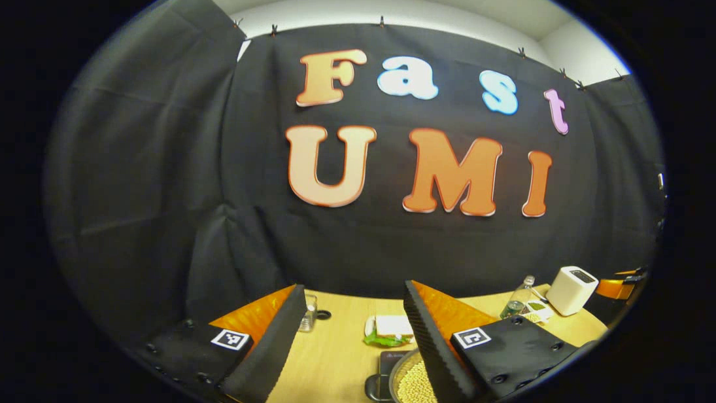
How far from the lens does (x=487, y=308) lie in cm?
53.7

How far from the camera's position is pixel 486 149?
599 millimetres

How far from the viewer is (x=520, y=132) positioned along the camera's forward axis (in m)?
0.583

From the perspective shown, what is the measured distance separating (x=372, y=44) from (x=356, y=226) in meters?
0.826

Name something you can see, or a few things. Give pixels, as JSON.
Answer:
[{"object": "pot", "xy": [412, 385]}]

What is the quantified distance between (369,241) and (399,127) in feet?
1.425

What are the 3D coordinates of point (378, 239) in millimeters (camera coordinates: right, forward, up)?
(69, 669, -139)

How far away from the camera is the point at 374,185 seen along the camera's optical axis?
652 millimetres

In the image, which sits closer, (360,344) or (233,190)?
(360,344)

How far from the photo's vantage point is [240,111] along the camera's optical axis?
68.6 centimetres

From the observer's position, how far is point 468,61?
579 mm

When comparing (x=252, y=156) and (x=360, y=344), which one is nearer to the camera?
(x=360, y=344)

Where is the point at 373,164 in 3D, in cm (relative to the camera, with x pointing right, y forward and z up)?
(5.0, 64.6, 13.1)

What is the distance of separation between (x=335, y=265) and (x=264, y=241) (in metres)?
0.308

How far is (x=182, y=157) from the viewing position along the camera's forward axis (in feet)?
1.581

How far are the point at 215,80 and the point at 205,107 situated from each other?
154 mm

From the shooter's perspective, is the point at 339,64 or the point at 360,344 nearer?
the point at 360,344

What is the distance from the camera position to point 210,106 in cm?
57.3
